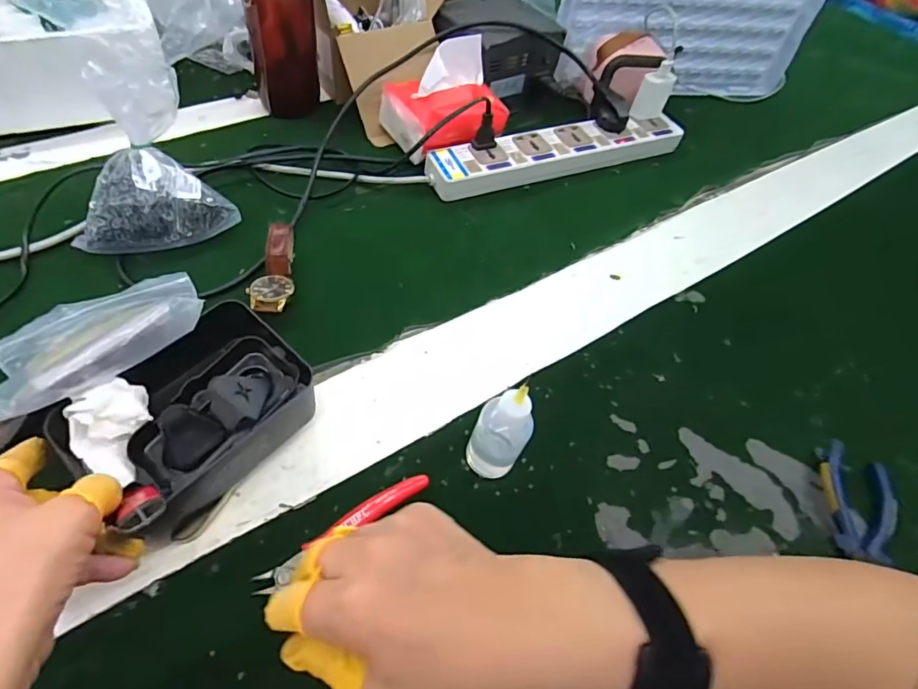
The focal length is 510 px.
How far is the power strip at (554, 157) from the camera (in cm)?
60.2
